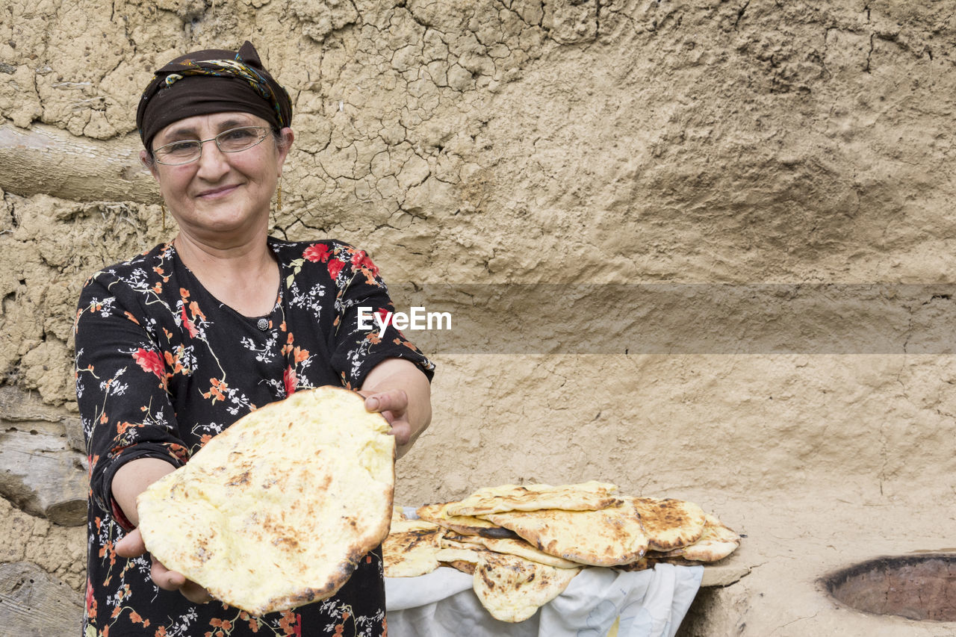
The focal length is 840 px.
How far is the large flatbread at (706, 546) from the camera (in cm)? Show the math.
Edges: (666, 557), (711, 515)
Real size ≈ 18.7 cm
Apparent size = √((711 - 666)² + (557 - 515)²) = 62 px
Depth = focal length × real size / apparent size = 840 × 18.7 / 62 = 253.4 cm
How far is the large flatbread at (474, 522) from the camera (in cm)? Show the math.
Edges: (426, 505), (514, 538)
Real size ≈ 28.3 cm
Apparent size = √((514 - 426)² + (538 - 505)²) = 94 px
Depth = focal length × real size / apparent size = 840 × 28.3 / 94 = 252.9 cm
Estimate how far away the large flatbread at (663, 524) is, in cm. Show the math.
Edges: (640, 522), (705, 522)
Real size ≈ 20.0 cm
Apparent size = 705 - 640 = 65 px
Depth = focal length × real size / apparent size = 840 × 20.0 / 65 = 258.5 cm
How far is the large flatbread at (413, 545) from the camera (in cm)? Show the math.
Edges: (382, 548), (440, 548)
Real size ≈ 17.2 cm
Apparent size = 440 - 382 = 58 px
Depth = focal length × real size / apparent size = 840 × 17.2 / 58 = 249.1 cm
